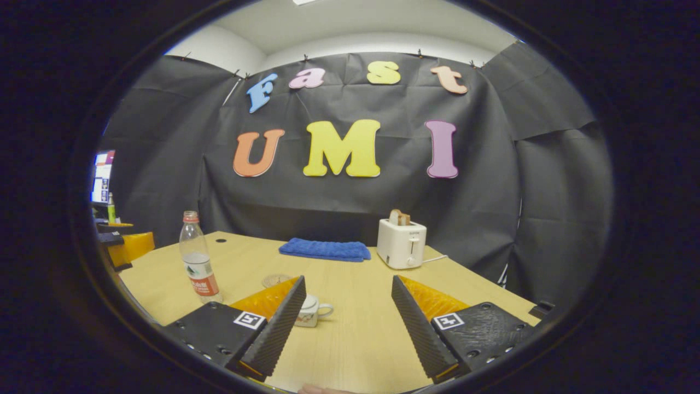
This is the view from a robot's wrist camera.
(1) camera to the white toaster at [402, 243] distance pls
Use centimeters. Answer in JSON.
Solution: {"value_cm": 53.6}
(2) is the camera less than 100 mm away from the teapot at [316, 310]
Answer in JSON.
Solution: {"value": false}
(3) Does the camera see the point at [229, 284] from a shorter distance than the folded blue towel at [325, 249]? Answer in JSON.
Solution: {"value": true}
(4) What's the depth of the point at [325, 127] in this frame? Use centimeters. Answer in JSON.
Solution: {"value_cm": 81.6}
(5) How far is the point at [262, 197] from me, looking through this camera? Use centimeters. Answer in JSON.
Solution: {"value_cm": 82.9}
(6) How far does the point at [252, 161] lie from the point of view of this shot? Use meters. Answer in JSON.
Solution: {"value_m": 0.851}
